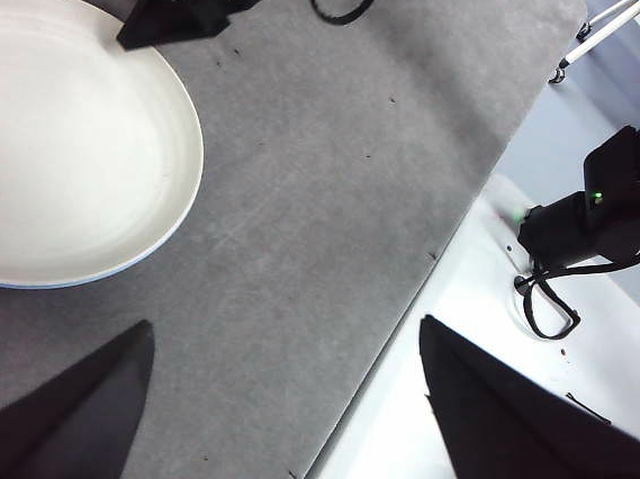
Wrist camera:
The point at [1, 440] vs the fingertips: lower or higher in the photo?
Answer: lower
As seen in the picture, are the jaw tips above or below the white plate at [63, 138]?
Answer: below
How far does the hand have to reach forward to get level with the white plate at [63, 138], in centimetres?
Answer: 21.8
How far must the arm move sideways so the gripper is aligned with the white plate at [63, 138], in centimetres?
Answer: left: 14.5
